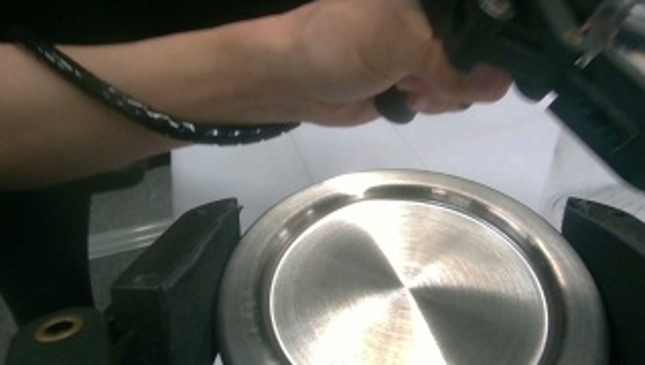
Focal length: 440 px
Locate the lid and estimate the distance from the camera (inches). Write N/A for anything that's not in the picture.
<408, 303>, 2.8 inches
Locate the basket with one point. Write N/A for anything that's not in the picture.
N/A
